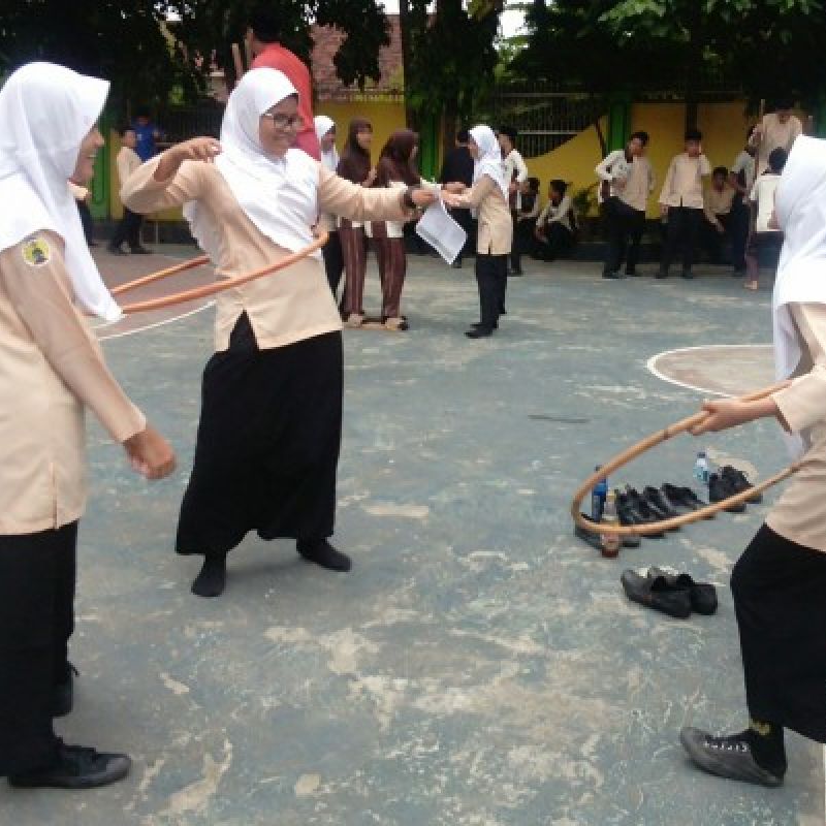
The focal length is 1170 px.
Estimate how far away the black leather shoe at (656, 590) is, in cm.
442.2
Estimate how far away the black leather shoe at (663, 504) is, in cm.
537.1
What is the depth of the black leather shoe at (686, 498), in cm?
547.7
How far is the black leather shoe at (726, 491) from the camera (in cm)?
560.9
